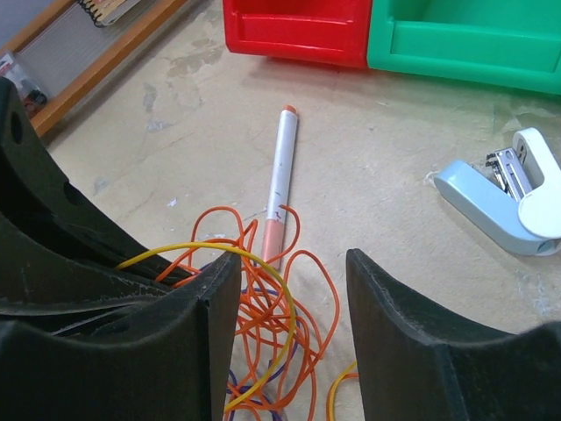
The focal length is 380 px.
1. Someone directly in front of the camera, looking back at it, wants to face the green bin at x=522, y=44. Should they turn right or left?
left
2. Would lifting the green bin at x=522, y=44 straight up in the picture leave it on the right side of the image?
yes
